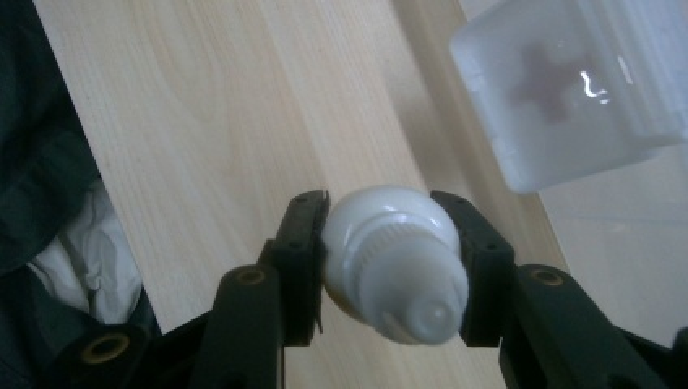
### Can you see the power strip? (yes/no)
no

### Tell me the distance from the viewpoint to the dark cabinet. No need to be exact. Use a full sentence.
I'd need a view that shows the dark cabinet, and this one doesn't.

### Taking the white bottle at [393, 265] as the closer one, how much farther is the point at [265, 112]? No need to be exact. Use a full sentence.
Relative to the camera, the point at [265, 112] is deeper than the white bottle at [393, 265] by 12 cm.

